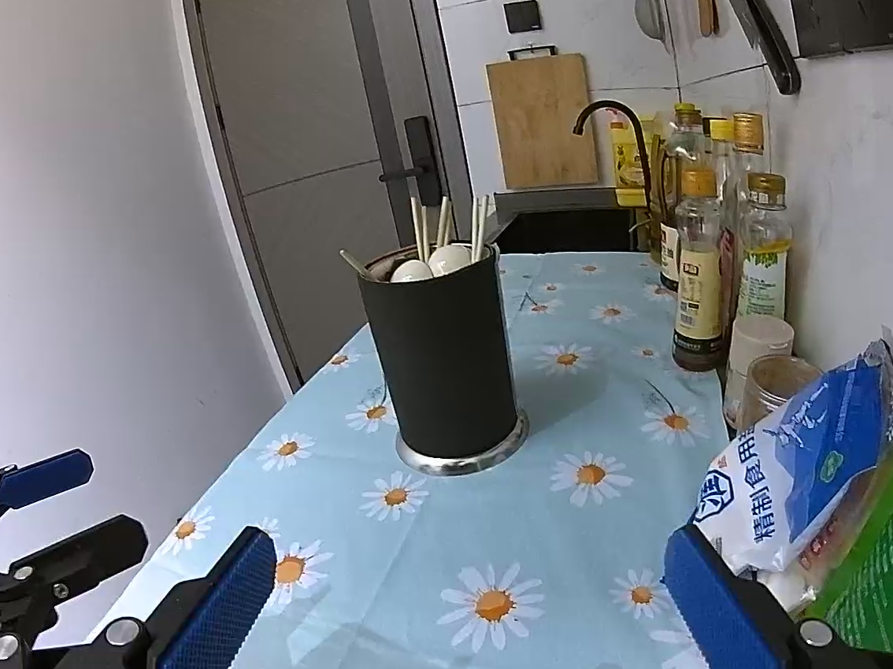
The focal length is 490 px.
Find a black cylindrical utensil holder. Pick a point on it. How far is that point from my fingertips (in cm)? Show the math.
Where the fingertips would meet: at (471, 532), depth ~ 12.9 cm
Black cylindrical utensil holder: at (439, 333), depth ~ 33.6 cm
Ahead = object depth - fingertip depth = 33.6 - 12.9 = 20.7 cm
Right of the fingertips ~ -2.0 cm
Down from the fingertips ~ -8.2 cm
Total distance = sqrt(ahead**2 + right**2 + down**2) = sqrt(20.7**2 + (-2.0)**2 + (-8.2)**2) = 22.4 cm
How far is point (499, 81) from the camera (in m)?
1.071
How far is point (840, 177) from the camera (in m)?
0.233
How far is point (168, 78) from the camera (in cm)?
119.3
